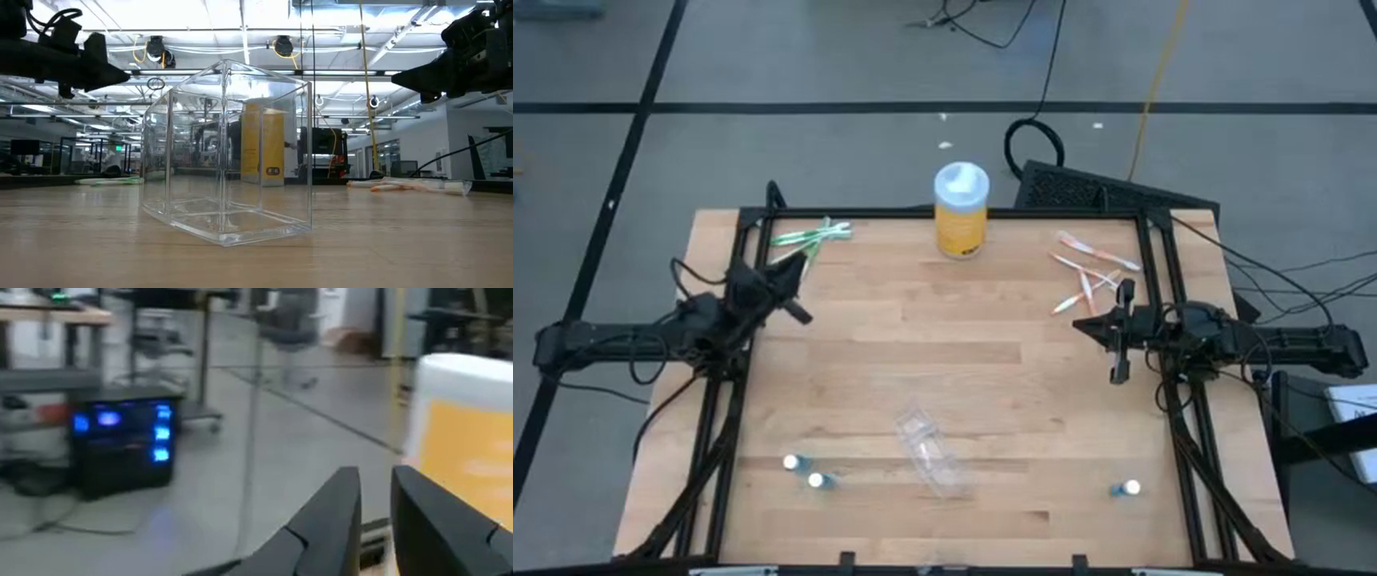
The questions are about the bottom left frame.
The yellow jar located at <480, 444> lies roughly 11 in from the fingertips.
